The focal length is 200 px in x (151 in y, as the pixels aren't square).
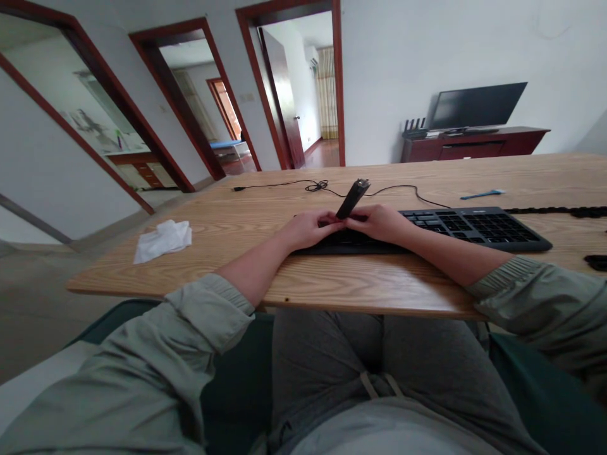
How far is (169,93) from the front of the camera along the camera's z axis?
2173 mm

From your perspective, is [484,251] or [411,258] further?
[411,258]

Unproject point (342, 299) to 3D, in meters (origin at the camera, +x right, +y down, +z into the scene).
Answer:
(0.054, 0.130, 0.267)

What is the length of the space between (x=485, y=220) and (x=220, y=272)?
0.464 metres

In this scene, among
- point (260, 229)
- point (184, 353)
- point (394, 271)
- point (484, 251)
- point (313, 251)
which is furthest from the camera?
point (260, 229)

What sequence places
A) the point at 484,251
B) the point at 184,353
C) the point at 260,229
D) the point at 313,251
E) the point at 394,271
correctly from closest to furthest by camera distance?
the point at 184,353 < the point at 484,251 < the point at 394,271 < the point at 313,251 < the point at 260,229

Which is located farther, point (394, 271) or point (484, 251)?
point (394, 271)

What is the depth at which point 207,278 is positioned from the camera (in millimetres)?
252

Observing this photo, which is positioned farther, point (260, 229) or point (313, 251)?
point (260, 229)

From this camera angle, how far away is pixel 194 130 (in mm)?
2743

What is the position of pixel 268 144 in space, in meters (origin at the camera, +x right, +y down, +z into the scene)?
(-0.428, -1.377, 2.437)

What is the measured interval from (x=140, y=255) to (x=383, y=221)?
0.489 meters

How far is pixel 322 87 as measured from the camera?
4709 mm

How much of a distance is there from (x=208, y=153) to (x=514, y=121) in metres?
3.435

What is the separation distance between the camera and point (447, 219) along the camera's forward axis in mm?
359

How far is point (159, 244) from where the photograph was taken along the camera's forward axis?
44.6 cm

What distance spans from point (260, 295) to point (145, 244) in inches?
13.76

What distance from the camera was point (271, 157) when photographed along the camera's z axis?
2.552m

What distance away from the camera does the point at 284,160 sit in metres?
2.652

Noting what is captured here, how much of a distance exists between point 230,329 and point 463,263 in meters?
0.287

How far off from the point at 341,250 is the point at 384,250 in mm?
72

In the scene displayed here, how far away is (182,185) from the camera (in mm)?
2714

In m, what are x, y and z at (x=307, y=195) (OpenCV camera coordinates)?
(0.013, -0.126, 0.580)
